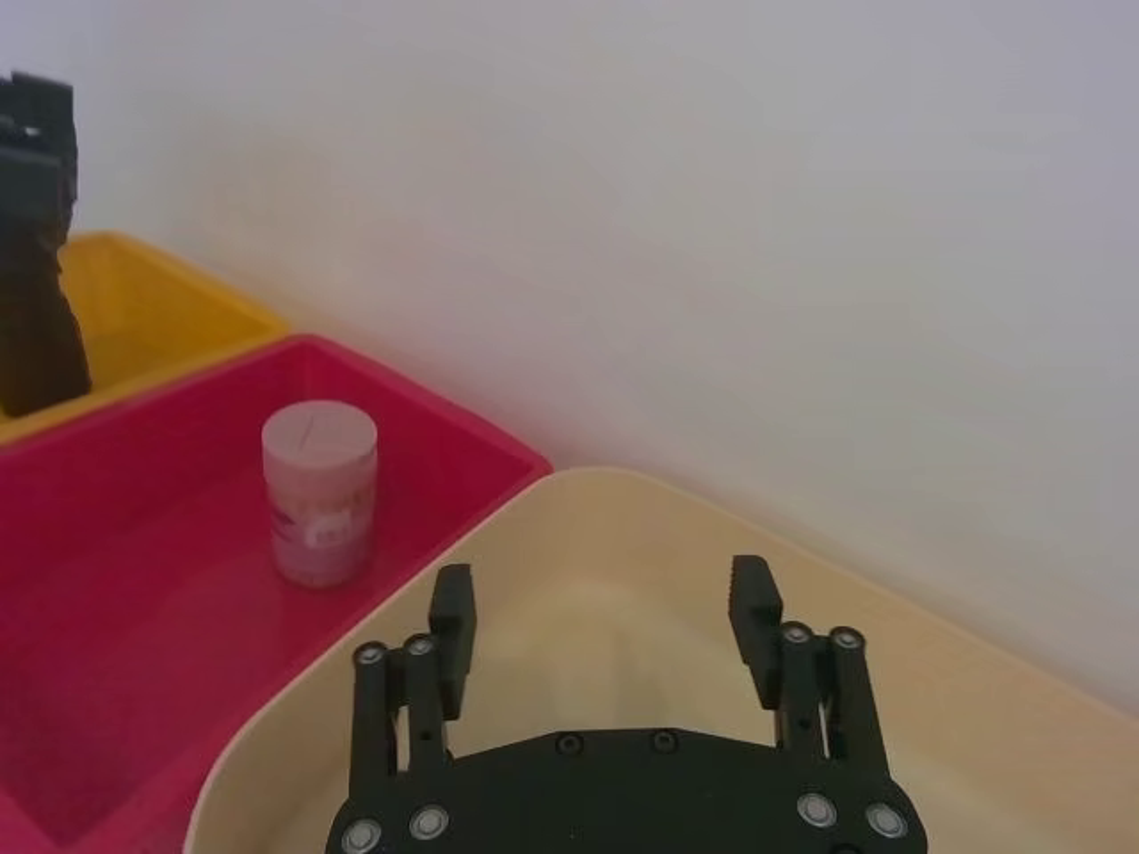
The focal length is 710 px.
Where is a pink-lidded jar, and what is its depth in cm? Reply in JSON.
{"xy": [317, 443], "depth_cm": 30.9}
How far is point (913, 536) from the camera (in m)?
0.328
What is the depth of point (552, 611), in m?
0.361
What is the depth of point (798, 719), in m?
0.131
